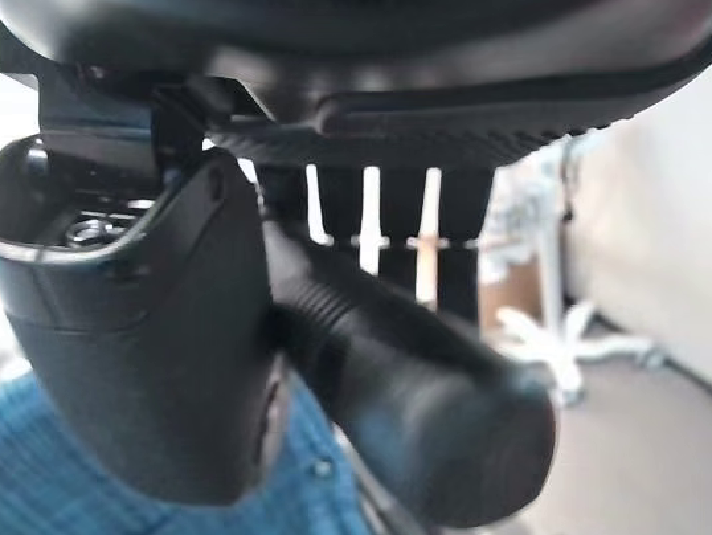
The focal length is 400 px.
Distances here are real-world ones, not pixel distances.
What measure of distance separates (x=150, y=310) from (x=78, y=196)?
0.022 metres

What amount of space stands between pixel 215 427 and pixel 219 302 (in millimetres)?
23

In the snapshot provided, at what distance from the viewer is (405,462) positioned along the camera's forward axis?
0.066 metres

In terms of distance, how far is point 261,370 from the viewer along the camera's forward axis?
0.269 feet

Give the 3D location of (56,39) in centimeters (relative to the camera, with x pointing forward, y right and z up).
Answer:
(5.5, -4.0, 3.0)

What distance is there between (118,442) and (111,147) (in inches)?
2.00

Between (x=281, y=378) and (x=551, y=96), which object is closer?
(x=551, y=96)

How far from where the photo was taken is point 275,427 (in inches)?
3.46

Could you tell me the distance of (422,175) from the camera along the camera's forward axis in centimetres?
11.2

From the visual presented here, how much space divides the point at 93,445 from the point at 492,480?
0.073 m

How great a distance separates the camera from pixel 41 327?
5.7cm

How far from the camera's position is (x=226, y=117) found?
0.252 feet

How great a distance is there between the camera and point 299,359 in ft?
0.287

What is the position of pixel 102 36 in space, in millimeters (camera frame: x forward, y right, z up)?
(54, -33, 30)

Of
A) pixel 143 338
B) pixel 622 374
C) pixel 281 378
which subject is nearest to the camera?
pixel 143 338

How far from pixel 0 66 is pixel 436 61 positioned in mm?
60

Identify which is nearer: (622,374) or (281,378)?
(281,378)

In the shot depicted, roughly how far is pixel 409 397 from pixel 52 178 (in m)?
0.068

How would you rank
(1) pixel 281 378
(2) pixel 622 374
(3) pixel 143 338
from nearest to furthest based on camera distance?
(3) pixel 143 338, (1) pixel 281 378, (2) pixel 622 374

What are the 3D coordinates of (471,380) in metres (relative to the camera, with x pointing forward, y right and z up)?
(0.068, 0.020, -0.019)

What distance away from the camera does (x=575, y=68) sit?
6.0cm

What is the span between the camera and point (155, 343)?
62 mm
